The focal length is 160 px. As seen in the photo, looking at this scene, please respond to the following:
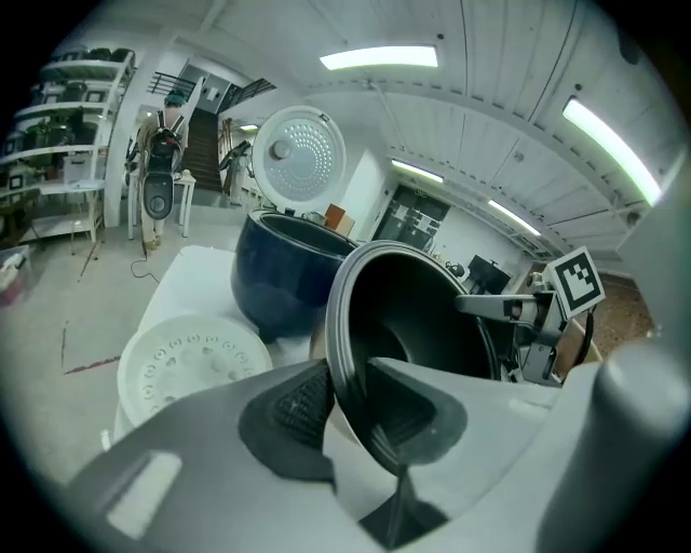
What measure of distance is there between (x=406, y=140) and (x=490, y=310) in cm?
386.8

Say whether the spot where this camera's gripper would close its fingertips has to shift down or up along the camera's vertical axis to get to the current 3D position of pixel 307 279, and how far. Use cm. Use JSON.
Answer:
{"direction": "up", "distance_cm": 5.3}

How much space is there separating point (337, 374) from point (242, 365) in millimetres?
221

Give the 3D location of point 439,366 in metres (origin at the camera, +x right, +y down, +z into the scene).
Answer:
(0.117, 0.111, 0.175)

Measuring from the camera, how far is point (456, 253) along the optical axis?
4.286 meters

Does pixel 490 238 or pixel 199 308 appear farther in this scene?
pixel 490 238

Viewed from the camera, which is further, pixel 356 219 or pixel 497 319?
pixel 356 219

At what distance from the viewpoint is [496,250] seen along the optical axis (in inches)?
145.29

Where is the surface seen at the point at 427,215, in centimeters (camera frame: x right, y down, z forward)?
(252.9, -201.7, 467.0)

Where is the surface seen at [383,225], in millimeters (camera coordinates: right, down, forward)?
(1276, -1872, 5424)

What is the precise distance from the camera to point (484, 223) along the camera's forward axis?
3.746 m

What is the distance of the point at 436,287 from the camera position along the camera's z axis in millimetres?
188

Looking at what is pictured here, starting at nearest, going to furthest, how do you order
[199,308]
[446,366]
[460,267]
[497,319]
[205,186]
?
[497,319], [446,366], [199,308], [460,267], [205,186]

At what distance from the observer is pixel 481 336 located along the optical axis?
0.545ft

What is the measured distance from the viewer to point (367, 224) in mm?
4829

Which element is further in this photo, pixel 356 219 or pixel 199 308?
pixel 356 219

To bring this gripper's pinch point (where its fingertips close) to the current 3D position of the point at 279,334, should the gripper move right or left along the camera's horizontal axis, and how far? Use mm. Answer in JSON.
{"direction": "left", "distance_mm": 131}

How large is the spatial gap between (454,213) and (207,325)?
5.600 m

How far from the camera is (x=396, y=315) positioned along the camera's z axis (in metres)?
0.190

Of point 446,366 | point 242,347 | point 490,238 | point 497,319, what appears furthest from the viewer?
point 490,238

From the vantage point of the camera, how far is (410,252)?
0.531 ft

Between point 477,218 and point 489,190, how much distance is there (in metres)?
1.697

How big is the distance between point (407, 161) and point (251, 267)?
4.167 metres

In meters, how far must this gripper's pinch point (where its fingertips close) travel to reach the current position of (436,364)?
0.137

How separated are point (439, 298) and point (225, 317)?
15.29 inches

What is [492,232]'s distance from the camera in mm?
3663

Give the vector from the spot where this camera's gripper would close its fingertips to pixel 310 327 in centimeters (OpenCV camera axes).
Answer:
(-7.2, 3.2, 16.7)
